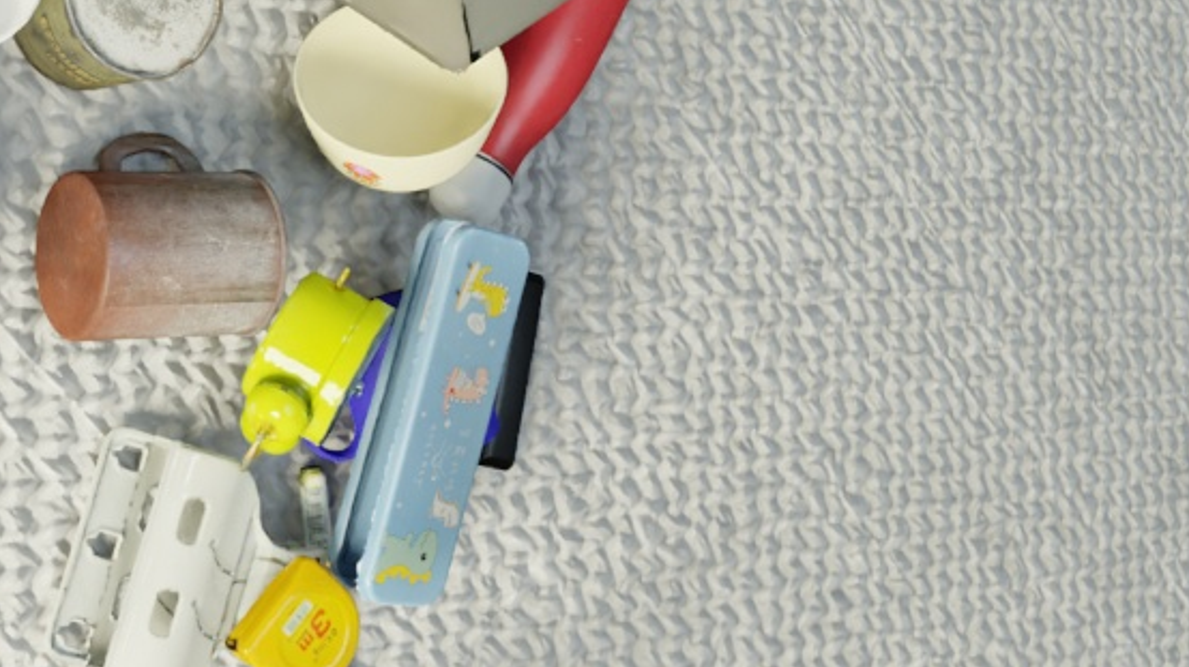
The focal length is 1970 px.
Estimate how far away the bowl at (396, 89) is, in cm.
111.8
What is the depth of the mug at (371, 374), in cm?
111.5
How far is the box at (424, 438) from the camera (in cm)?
105.5
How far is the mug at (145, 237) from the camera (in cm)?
102.9
